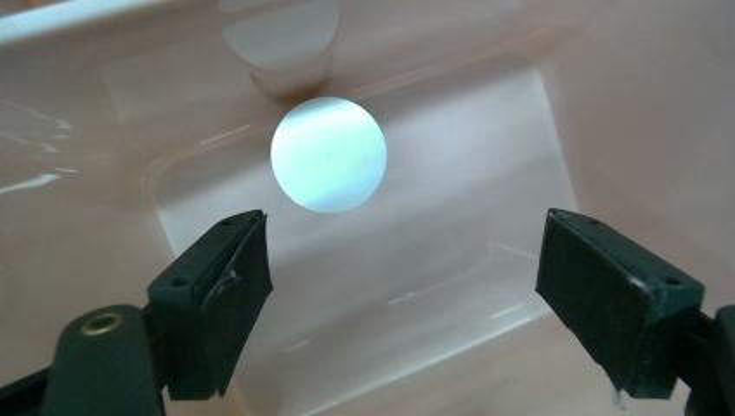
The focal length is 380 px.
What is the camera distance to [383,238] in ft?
0.63

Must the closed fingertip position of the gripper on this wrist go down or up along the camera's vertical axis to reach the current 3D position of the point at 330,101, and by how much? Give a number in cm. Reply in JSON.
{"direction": "up", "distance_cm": 4.3}

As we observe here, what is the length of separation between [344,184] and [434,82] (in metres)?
0.09

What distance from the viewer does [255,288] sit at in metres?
0.09

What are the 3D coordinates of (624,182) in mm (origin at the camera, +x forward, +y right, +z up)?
(174, 120, 12)

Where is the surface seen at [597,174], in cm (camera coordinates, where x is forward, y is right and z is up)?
(18.9, 11.6, 1.7)

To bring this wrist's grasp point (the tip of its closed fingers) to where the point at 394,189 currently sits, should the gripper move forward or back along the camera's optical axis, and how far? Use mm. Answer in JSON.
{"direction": "forward", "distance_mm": 76}

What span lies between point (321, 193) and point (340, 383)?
0.12 m

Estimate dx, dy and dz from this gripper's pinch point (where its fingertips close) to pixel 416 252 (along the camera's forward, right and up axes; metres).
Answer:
(0.082, 0.016, -0.015)

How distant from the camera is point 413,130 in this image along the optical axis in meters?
0.19

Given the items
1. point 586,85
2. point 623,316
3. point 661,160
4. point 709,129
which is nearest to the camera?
point 623,316

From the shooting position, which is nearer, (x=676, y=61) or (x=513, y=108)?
(x=676, y=61)

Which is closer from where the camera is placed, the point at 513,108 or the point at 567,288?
the point at 567,288

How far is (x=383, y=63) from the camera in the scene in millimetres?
180

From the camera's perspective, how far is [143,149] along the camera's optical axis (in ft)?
0.55

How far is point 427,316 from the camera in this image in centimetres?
20.1

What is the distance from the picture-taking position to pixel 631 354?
0.227ft

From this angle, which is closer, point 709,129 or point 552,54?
point 709,129

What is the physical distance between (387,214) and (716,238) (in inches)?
5.19

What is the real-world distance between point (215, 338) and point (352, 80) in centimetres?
13.9

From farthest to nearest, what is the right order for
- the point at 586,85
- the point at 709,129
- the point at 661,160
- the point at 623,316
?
the point at 586,85 → the point at 661,160 → the point at 709,129 → the point at 623,316

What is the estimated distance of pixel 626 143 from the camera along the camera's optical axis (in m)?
0.17

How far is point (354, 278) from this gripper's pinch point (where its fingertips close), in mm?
85

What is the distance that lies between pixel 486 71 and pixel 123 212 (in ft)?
0.60

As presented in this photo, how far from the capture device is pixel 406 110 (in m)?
0.19

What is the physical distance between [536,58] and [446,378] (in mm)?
176

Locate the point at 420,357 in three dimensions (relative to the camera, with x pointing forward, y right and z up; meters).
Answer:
(0.203, 0.028, -0.081)
